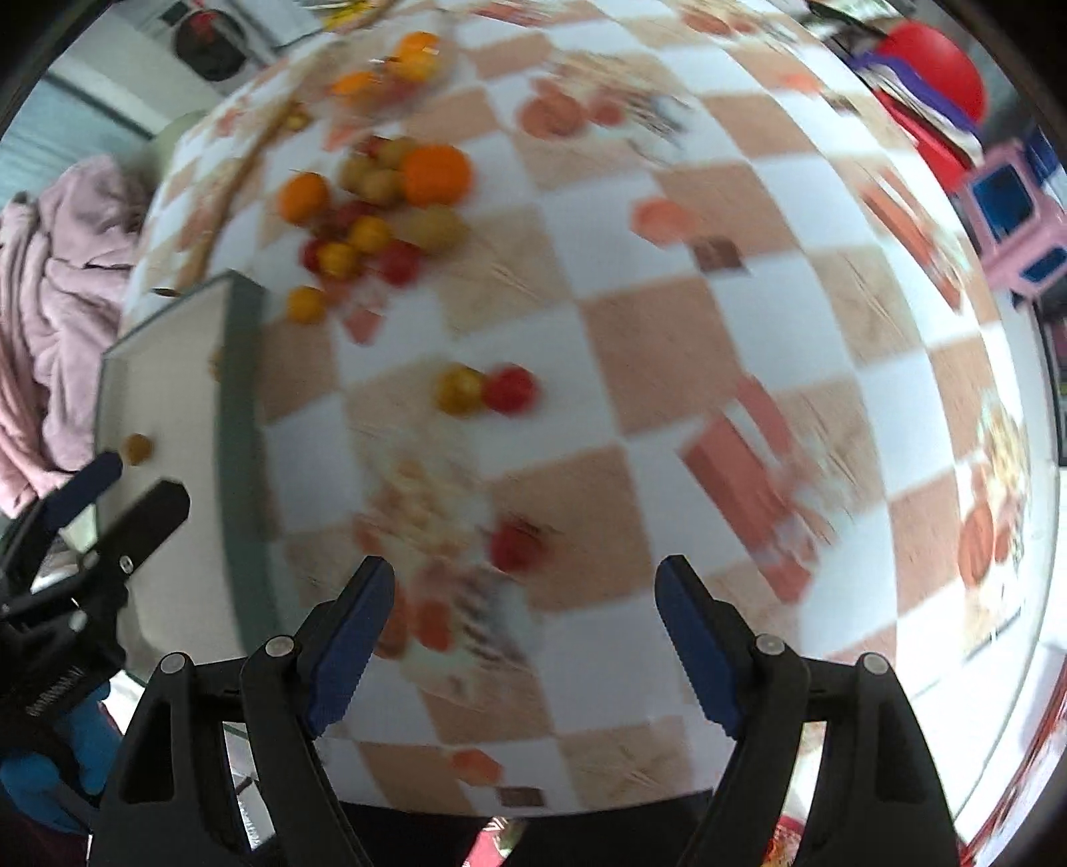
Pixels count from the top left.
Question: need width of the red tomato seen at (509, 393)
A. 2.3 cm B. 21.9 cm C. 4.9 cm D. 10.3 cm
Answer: A

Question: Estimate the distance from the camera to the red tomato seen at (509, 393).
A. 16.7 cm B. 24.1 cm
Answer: A

